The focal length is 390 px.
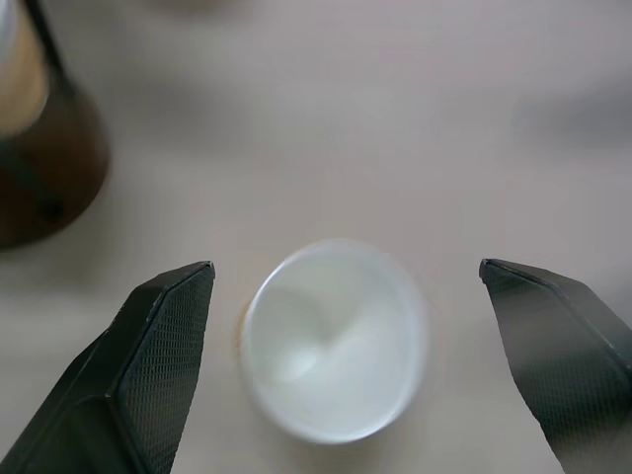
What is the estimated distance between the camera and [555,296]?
7.3cm

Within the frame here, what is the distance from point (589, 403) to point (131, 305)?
0.267ft

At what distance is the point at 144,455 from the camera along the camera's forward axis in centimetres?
6.3

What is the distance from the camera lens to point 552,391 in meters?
0.073

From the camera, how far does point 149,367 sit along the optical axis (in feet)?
0.214

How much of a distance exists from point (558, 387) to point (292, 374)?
0.161m

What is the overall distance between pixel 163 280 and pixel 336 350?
0.166 meters

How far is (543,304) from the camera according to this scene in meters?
0.077

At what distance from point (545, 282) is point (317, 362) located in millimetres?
165

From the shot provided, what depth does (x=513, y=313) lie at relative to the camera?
87 millimetres

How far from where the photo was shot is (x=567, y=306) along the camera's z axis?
0.070m

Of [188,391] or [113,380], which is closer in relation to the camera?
[113,380]

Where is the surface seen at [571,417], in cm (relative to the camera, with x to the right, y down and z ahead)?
(4.6, 3.2, 6.9)

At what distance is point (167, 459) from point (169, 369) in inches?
0.62

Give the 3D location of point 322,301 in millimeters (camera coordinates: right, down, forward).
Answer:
(7, 39, 238)

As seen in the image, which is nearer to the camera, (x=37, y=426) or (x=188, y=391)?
(x=37, y=426)

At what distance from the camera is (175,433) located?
0.241ft

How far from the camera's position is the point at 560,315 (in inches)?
2.82

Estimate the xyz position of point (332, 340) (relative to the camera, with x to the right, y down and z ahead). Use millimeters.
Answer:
(13, 61, 232)

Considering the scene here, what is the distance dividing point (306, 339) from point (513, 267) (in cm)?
15.4
